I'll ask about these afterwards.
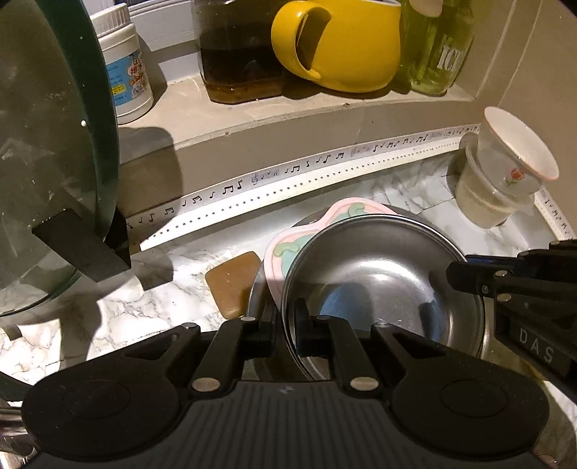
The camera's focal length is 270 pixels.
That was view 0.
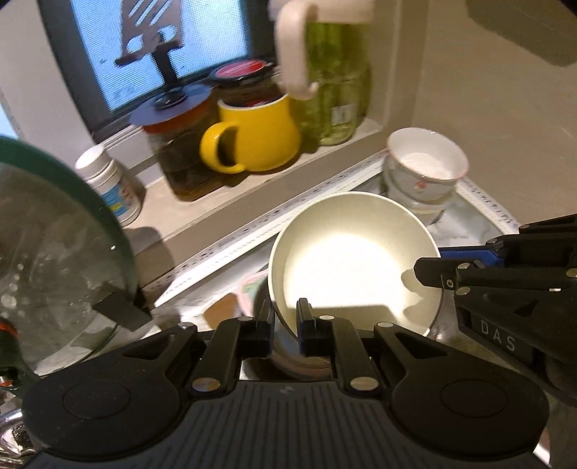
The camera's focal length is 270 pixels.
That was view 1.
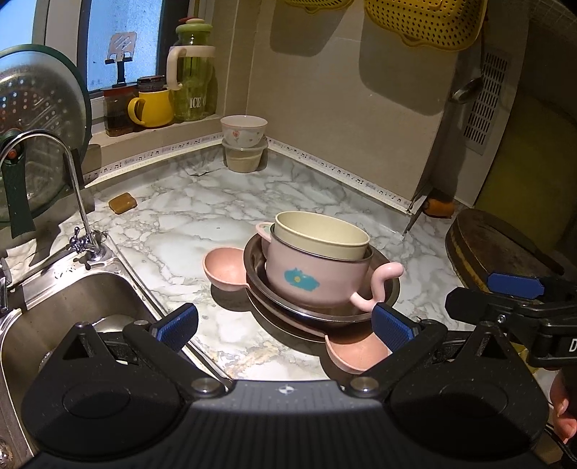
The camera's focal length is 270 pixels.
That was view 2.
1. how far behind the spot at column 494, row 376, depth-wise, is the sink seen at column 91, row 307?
341 millimeters
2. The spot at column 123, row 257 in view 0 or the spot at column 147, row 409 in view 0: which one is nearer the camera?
the spot at column 147, row 409 in view 0
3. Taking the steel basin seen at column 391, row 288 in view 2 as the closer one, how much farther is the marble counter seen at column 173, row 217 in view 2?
190 millimeters
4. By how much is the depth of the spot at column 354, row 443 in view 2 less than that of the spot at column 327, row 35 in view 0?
105 millimeters
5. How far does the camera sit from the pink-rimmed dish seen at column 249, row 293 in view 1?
272 millimeters
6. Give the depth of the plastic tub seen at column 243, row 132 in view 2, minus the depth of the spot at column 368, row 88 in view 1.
241 millimeters
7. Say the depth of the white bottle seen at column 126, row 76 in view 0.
139 millimeters
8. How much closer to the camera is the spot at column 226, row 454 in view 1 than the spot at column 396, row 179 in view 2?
481 millimeters
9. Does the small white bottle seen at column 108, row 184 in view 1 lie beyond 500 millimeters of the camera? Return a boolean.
false
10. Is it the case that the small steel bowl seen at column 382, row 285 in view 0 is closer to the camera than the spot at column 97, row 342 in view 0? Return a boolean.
true
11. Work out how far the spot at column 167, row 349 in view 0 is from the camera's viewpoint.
74 millimeters
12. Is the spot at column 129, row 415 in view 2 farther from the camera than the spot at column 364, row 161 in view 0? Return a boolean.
false
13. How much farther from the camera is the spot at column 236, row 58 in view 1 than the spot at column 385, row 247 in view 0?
113 millimeters
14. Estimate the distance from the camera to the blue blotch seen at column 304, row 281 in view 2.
272 millimeters
